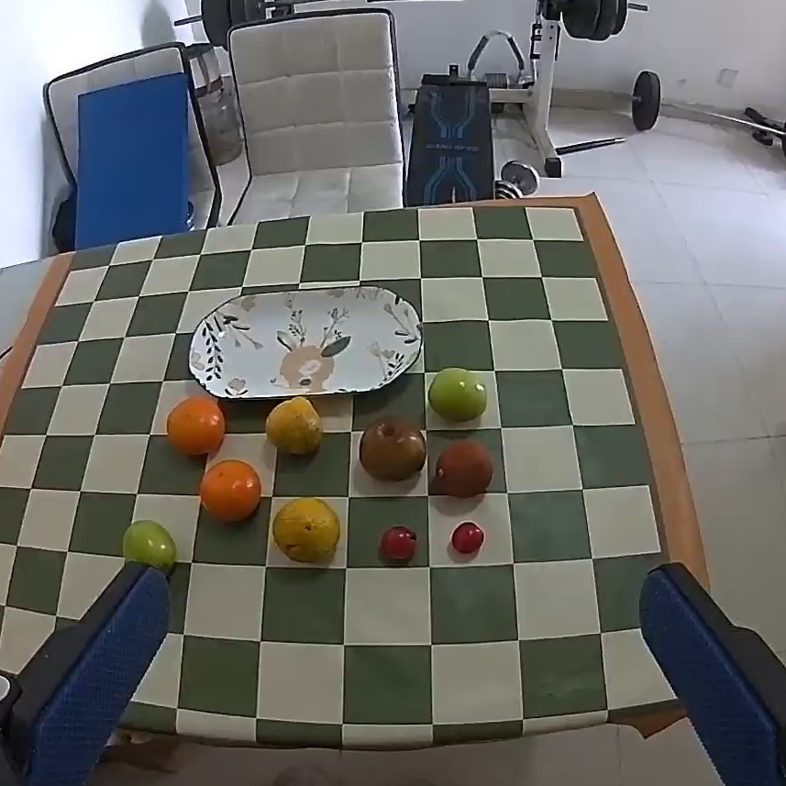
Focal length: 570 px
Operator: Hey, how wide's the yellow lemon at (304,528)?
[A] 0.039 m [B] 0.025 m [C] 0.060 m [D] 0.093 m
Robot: C
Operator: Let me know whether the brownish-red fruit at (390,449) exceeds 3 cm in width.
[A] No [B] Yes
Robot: B
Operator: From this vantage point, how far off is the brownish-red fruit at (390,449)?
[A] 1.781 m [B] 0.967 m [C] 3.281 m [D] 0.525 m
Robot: D
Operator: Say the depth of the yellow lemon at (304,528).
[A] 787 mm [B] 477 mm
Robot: B
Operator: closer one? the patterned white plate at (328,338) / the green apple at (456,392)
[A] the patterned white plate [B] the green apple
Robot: B
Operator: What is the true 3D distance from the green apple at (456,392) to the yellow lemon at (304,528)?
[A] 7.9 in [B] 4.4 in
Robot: A
